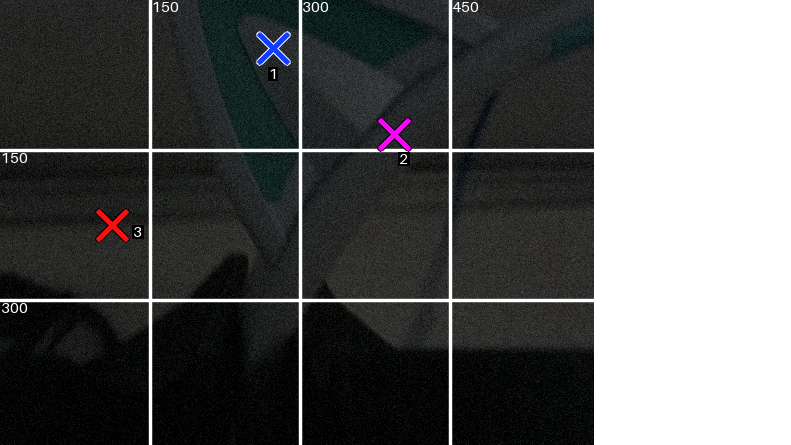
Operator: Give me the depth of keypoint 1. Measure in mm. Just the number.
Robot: 95
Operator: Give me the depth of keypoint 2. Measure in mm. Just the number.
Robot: 91
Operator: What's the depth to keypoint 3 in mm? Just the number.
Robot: 509
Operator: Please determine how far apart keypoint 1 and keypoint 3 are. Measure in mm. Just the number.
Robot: 451
